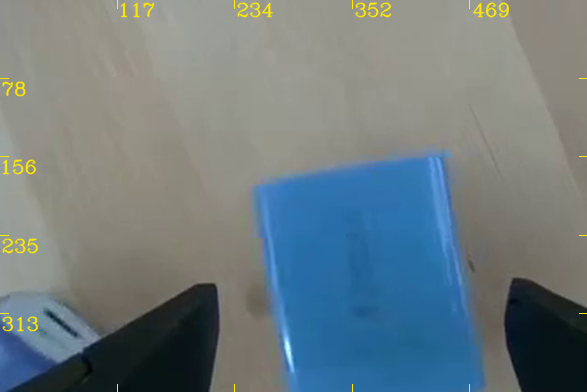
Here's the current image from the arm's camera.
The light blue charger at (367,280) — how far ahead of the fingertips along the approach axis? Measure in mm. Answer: The axial distance from the jaws to the light blue charger at (367,280) is 6 millimeters.
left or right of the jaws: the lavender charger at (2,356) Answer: The lateral correction needed for the lavender charger at (2,356) is to the left.
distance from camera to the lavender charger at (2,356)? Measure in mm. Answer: The estimated depth of the lavender charger at (2,356) from the camera is 124 millimeters.
